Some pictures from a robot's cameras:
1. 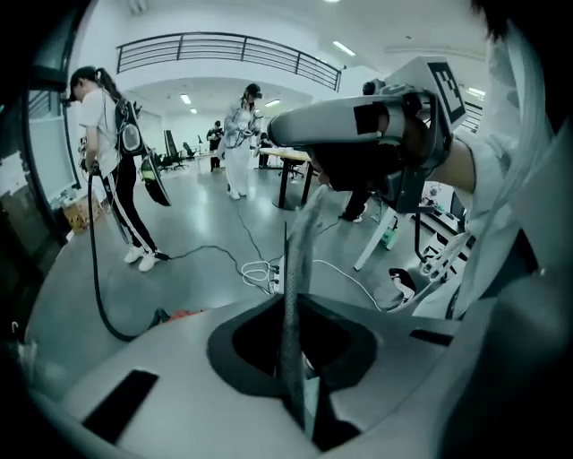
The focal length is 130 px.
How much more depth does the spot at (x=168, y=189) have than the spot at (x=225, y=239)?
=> 0.91 m
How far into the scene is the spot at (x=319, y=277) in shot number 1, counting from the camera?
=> 1.14 m
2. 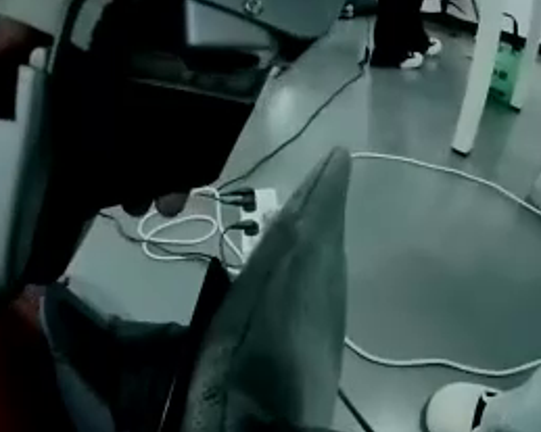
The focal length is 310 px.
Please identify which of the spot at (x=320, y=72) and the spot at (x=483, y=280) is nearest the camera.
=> the spot at (x=483, y=280)
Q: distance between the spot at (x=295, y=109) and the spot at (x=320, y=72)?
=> 0.53 m
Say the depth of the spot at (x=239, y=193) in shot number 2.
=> 0.93 m
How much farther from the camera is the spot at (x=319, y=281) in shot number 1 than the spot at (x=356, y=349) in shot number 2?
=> 0.55 m
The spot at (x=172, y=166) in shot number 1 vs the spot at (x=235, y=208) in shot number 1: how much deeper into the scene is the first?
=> 2.56 m
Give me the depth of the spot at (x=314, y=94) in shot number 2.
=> 1.52 m
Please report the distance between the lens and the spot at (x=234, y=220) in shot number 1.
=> 1.65 m
